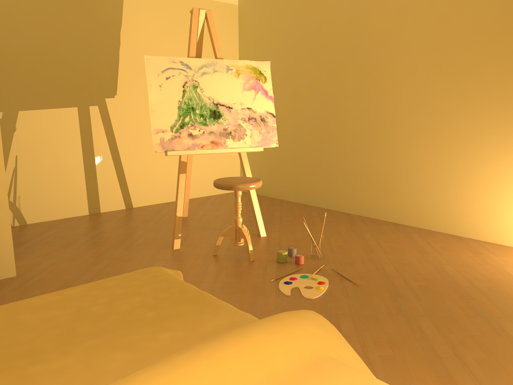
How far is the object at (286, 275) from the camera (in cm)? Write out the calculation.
Edge pixels: (271, 281), (302, 268)
Physical size ≈ 21.5 cm
Size in pixels = √((302 − 271)² + (281 − 268)²) = 34 px
Focal length ≈ 440 px
Distance from the camera = focal length × physical size ÷ size in pixels = 440 × 21.5 ÷ 34 = 278.2 cm
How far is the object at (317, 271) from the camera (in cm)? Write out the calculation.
Edge pixels: (309, 278), (324, 264)
Physical size ≈ 12.9 cm
Size in pixels = √((324 − 309)² + (278 − 264)²) = 21 px
Distance from the camera = focal length × physical size ÷ size in pixels = 440 × 12.9 ÷ 21 = 270.3 cm
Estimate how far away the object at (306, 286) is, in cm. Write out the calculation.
Edge pixels: (279, 282), (327, 288)
Physical size ≈ 29.4 cm
Size in pixels = √((327 − 279)² + (288 − 282)²) = 48 px
Distance from the camera = focal length × physical size ÷ size in pixels = 440 × 29.4 ÷ 48 = 269.5 cm
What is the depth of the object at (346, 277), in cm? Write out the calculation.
Edge pixels: (331, 268), (358, 285)
Physical size ≈ 20.3 cm
Size in pixels = √((358 − 331)² + (285 − 268)²) = 32 px
Distance from the camera = focal length × physical size ÷ size in pixels = 440 × 20.3 ÷ 32 = 279.1 cm
